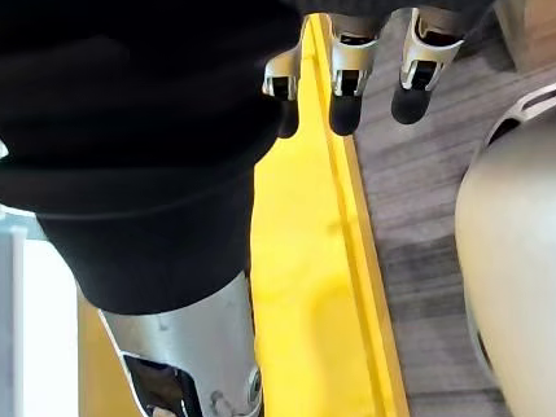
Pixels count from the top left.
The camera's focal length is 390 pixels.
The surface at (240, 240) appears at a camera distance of 65 mm.
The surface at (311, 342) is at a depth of 428 mm.
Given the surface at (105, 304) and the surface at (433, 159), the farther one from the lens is the surface at (433, 159).
